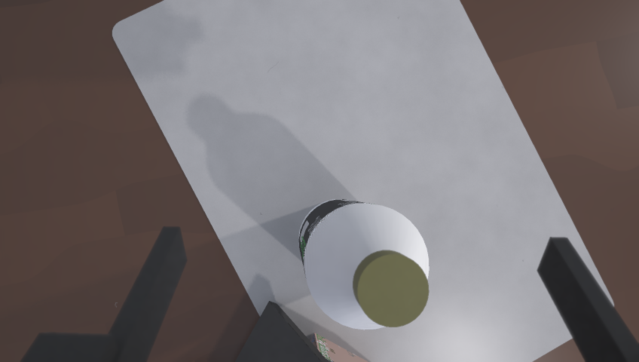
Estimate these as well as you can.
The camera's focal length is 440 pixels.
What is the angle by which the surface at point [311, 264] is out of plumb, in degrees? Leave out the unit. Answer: 29
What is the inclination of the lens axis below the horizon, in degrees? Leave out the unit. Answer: 85
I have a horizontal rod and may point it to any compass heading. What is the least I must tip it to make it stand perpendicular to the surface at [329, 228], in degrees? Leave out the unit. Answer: 29
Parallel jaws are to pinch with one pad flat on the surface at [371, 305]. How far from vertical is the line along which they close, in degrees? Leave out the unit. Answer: 0
